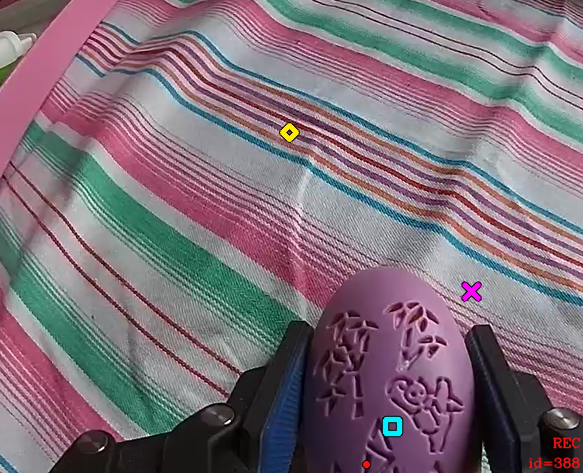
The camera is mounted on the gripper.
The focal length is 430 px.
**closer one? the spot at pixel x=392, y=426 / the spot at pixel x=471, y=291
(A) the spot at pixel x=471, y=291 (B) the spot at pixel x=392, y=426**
(B) the spot at pixel x=392, y=426

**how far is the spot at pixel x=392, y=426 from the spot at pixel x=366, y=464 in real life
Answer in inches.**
0.4 inches

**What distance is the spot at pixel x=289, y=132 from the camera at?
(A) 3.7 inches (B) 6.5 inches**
(B) 6.5 inches

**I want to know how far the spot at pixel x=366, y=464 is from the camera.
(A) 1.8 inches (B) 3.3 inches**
(B) 3.3 inches

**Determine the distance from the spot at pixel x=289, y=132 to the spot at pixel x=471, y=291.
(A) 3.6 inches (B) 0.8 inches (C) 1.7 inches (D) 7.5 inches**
(A) 3.6 inches

